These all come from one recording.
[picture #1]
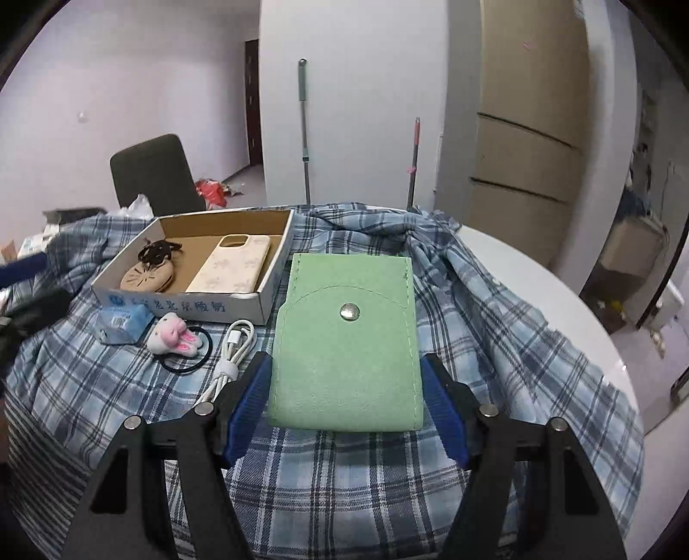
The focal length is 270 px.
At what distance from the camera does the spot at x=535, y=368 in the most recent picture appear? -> 198 mm
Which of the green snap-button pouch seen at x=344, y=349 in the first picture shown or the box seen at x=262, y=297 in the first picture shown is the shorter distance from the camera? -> The green snap-button pouch
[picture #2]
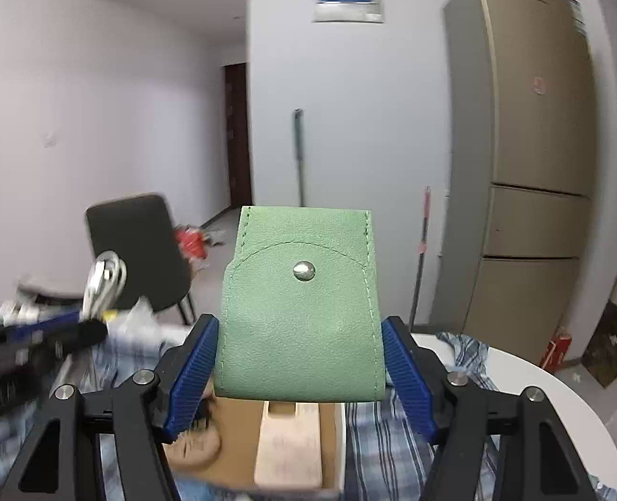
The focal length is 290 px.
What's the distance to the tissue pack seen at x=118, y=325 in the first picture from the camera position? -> 191 mm
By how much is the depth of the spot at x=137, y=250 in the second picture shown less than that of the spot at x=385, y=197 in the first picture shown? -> 403 mm
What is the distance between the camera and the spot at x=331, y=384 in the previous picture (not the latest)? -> 112 mm
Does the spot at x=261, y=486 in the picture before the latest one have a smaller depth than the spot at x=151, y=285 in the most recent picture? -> Yes
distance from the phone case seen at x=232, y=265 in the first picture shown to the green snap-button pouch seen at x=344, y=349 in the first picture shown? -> 209 mm
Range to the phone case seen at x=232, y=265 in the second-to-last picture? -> 279 mm
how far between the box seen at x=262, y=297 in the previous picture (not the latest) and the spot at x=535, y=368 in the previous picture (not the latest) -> 267 mm
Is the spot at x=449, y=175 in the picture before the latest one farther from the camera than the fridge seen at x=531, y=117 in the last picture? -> Yes
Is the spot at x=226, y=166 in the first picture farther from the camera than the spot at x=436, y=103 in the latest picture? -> Yes
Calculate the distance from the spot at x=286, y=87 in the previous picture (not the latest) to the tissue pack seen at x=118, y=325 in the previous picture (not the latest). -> 1347 mm
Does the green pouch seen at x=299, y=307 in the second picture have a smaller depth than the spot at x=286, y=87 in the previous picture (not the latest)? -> Yes
